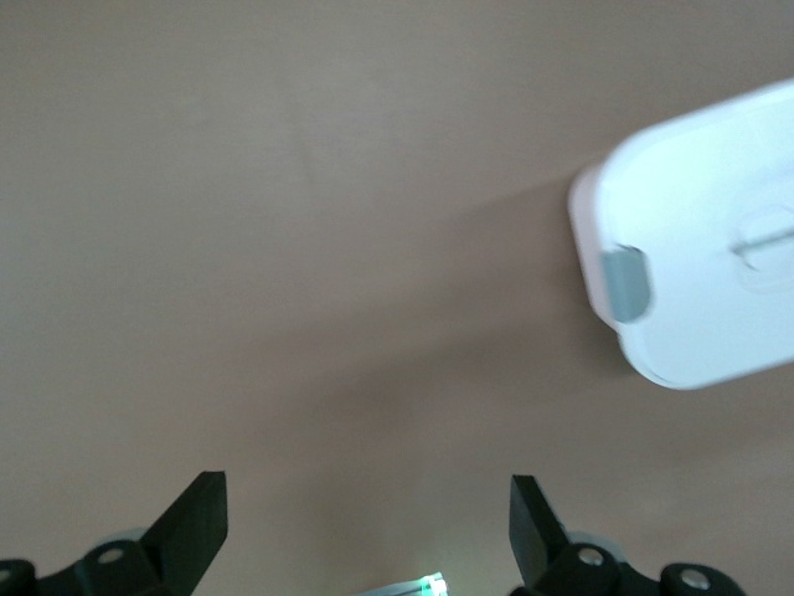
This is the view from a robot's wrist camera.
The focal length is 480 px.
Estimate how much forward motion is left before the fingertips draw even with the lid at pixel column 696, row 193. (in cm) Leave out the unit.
25
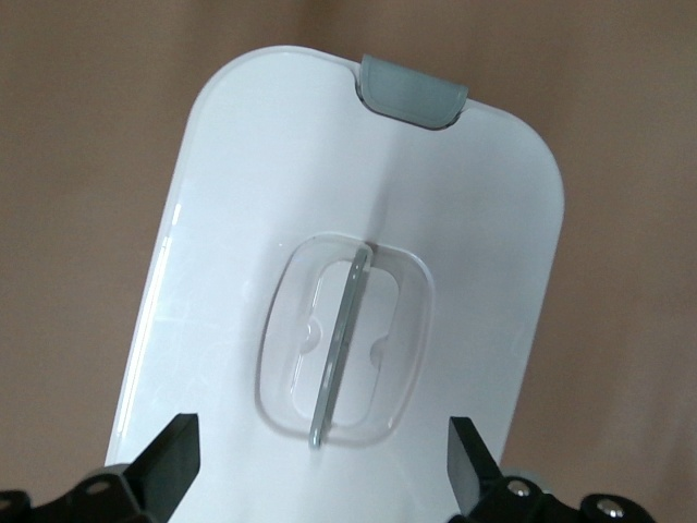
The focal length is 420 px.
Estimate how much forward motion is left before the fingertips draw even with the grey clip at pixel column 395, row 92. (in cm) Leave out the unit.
10
